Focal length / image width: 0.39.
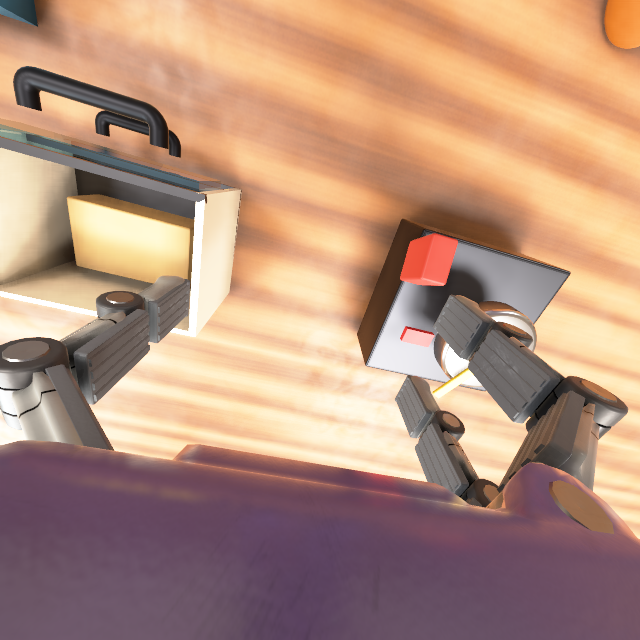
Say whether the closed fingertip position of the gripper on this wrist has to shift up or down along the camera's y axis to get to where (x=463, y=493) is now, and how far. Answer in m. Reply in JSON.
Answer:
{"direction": "down", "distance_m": 0.070}

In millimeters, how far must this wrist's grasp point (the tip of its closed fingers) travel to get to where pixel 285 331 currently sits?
161

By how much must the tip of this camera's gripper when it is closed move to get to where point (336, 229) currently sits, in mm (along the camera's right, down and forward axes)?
(20, -88, 107)

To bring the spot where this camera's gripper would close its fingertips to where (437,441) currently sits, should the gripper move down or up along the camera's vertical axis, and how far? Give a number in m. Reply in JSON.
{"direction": "down", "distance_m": 0.052}

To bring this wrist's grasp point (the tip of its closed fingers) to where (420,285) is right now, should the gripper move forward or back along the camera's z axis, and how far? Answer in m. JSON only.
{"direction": "forward", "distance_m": 0.070}

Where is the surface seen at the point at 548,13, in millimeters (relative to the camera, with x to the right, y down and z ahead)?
(160, -215, 188)

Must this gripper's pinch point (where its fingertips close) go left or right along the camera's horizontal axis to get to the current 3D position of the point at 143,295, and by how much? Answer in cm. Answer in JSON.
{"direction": "left", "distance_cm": 6.7}

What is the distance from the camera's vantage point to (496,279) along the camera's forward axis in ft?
0.71

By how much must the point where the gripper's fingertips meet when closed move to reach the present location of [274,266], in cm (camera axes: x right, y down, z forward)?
(-4.1, -5.7, 12.2)

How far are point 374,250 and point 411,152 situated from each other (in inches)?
3.34

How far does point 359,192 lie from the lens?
23.9cm

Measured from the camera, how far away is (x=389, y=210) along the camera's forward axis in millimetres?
247

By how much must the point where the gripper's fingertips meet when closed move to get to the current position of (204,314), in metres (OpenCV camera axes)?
(-0.086, -0.008, 0.064)

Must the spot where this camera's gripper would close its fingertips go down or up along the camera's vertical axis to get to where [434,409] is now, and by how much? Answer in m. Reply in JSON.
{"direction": "down", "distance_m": 0.043}

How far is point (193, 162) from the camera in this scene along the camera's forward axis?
0.23 m

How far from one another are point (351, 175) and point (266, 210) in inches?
3.19

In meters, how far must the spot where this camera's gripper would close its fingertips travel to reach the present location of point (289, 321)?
0.15

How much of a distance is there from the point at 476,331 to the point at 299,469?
0.10 metres

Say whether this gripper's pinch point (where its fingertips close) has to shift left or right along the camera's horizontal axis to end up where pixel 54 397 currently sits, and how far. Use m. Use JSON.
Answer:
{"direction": "left", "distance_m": 0.056}

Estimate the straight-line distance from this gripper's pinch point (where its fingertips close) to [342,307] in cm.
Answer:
14.8
